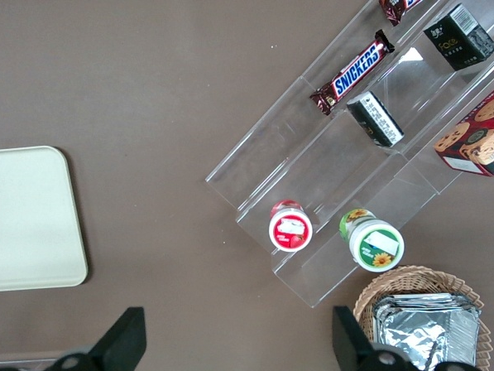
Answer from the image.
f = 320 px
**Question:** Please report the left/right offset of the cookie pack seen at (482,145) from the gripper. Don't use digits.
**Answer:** nine inches to the right

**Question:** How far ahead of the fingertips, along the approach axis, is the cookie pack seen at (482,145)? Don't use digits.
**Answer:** seven inches

